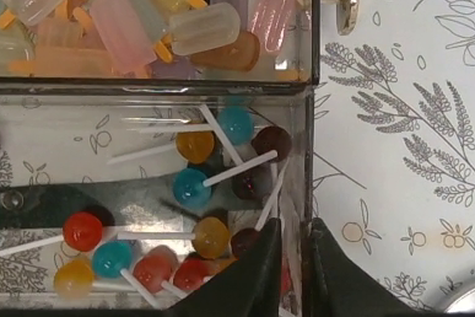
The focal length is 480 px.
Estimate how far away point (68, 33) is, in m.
0.172
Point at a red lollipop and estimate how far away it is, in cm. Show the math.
Position in the image: (84, 230)
Opposite edges: (69, 217), (96, 244)
Size in the image = √((96 - 69)² + (244 - 217)²) = 38 px
Real size ≈ 1.4 cm
Distance = focal length · real size / size in the image = 480 · 1.4 / 38 = 17.7 cm
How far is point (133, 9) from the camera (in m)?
0.173
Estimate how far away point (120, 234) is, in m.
0.190
